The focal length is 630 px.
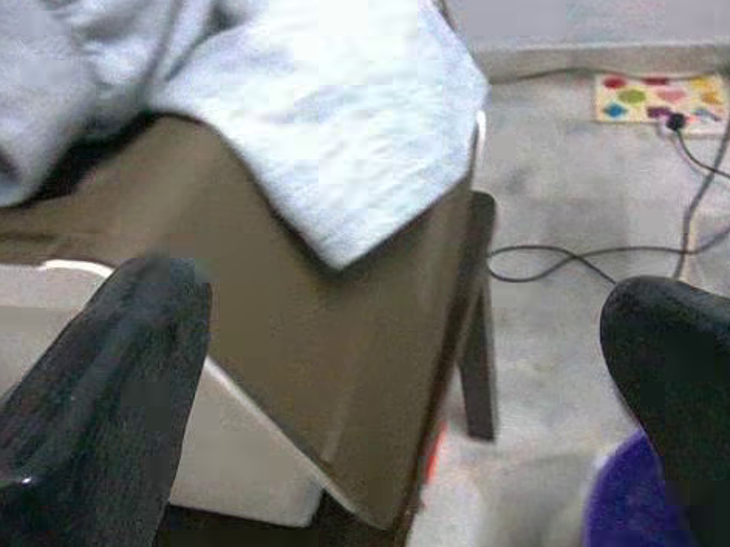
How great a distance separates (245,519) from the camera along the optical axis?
44.5 centimetres

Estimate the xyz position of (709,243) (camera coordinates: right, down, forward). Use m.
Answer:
(0.596, -0.052, 1.076)

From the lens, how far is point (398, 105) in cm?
26.2

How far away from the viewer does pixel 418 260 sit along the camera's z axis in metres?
0.34

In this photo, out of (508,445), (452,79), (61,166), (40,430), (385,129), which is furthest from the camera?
(508,445)

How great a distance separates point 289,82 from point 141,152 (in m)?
0.06

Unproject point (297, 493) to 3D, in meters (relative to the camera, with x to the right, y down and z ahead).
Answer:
(-0.041, 0.134, 0.383)

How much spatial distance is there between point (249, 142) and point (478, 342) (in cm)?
57.2

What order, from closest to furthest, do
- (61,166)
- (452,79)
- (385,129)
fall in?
1. (61,166)
2. (385,129)
3. (452,79)

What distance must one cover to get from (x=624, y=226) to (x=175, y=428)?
116.3 cm

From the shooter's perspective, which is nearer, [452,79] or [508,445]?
[452,79]

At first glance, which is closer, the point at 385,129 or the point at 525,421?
the point at 385,129

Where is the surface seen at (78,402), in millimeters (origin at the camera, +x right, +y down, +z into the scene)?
(-28, 13, 62)

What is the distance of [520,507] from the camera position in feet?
2.75

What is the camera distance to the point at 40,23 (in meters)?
0.19

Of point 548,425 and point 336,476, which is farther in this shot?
point 548,425

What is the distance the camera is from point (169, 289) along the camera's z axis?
3.37 inches

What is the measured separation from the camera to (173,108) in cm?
23.0

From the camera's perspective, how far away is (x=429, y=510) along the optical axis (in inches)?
33.58

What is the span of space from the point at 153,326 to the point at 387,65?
8.37 inches

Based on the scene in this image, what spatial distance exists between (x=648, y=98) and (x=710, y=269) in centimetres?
50.9

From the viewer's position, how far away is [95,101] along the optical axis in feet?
0.70

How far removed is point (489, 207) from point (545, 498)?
0.44 metres
